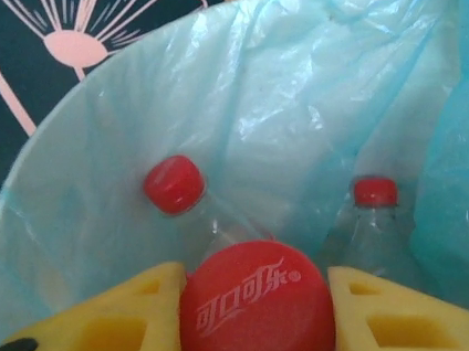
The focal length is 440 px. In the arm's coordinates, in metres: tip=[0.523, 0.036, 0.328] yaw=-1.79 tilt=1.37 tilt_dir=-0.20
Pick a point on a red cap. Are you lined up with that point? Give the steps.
Red cap: at (254, 316)
Where the gripper would land if lowered straight down: (258, 292)
Error right in the picture ≈ 0.000 m
Error up in the picture ≈ -0.013 m
Picture right, in the arm's axes = (cos(yaw), sin(yaw)) = (cos(-1.79), sin(-1.79)) = (-0.217, -0.976)
Picture up, in the arm's axes = (-sin(yaw), cos(yaw)) = (0.976, -0.217)
Move = error right × picture right + error up × picture up = 0.000 × (-0.217, -0.976) + (-0.013) × (0.976, -0.217) = (-0.013, 0.003) m
Goal = tip + move = (0.523, 0.036) + (-0.013, 0.003) = (0.510, 0.039) m
Length of the move = √((-0.013)² + 0.003²) = 0.013 m
Lined up (within 0.02 m)? 0.013 < 0.02, so yes
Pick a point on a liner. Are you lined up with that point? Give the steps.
Liner: at (337, 83)
Where the gripper would land if lowered straight down: (258, 292)
Error right in the picture ≈ 0.045 m
Error up in the picture ≈ 0.166 m
Picture right, in the arm's axes = (cos(yaw), sin(yaw)) = (cos(-1.79), sin(-1.79)) = (-0.217, -0.976)
Picture up, in the arm's axes = (-sin(yaw), cos(yaw)) = (0.976, -0.217)
Move = error right × picture right + error up × picture up = 0.045 × (-0.217, -0.976) + 0.166 × (0.976, -0.217) = (0.152, -0.080) m
Goal = tip + move = (0.523, 0.036) + (0.152, -0.080) = (0.675, -0.044) m
Length of the move = √(0.152² + (-0.080)²) = 0.172 m
Lined up (within 0.02 m)? 0.172 ≥ 0.02, so no
